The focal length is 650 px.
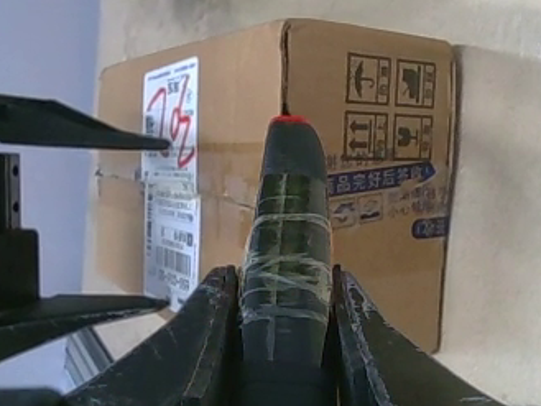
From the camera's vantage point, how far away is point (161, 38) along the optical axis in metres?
0.61

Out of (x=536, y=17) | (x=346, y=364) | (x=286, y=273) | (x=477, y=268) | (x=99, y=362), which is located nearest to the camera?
(x=346, y=364)

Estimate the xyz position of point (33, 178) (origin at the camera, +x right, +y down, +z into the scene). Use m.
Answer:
(-0.299, -0.031, 0.825)

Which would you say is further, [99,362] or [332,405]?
[99,362]

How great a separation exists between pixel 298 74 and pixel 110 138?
0.12 meters

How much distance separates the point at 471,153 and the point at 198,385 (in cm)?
22.9

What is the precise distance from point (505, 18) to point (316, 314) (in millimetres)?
201

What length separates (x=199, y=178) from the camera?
313 mm

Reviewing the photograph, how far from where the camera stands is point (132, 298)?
0.34 metres

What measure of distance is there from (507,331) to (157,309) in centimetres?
17.7

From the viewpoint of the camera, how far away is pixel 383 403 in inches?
2.97

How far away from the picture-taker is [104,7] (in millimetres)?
779

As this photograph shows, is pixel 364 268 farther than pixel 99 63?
No

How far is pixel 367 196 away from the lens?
0.884ft

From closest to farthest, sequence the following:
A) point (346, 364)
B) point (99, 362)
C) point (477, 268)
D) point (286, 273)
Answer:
1. point (346, 364)
2. point (286, 273)
3. point (477, 268)
4. point (99, 362)

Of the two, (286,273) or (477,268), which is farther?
(477,268)

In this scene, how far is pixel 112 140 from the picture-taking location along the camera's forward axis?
0.32 meters

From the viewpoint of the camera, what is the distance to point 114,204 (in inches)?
16.76

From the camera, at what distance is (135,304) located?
13.34 inches

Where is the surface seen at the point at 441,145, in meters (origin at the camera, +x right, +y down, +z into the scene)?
(0.077, -0.026, 0.289)

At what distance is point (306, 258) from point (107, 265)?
1.103 ft

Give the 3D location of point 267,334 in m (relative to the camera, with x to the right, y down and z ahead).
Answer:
(-0.001, 0.023, 0.112)
